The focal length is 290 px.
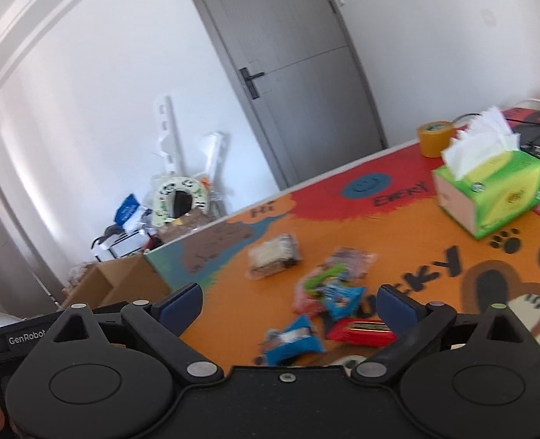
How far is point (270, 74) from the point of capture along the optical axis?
1775mm

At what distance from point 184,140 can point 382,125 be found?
55.85 inches

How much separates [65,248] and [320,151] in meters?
2.532

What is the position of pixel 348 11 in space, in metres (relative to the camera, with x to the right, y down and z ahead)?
(0.470, -1.301, 1.414)

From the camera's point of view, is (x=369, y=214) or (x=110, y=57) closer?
(x=369, y=214)

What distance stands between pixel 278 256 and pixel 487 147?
12.25 inches

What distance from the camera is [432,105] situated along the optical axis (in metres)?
1.083

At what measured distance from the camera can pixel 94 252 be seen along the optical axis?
6.849 feet

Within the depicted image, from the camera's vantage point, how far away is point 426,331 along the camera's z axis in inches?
2.71

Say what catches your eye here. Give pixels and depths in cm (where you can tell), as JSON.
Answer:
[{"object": "clear-wrapped cake", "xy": [274, 258]}, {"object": "green tissue box", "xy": [491, 198], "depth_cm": 24.6}, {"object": "yellow tape roll", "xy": [434, 138], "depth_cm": 46.9}, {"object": "red packet", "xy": [361, 331], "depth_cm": 24.0}]

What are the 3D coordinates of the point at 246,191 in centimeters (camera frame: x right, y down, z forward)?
(-17.4, -20.8, 212.8)

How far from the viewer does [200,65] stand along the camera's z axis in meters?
1.731

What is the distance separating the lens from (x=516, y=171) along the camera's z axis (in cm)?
24.0

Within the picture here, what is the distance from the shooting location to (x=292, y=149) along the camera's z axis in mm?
2005

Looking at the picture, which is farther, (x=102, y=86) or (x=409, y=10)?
(x=102, y=86)

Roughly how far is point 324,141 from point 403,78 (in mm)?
815

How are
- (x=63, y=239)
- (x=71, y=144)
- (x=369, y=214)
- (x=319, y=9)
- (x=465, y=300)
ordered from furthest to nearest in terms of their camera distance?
(x=63, y=239) > (x=71, y=144) > (x=319, y=9) > (x=369, y=214) > (x=465, y=300)

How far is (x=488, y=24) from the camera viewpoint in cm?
49.5
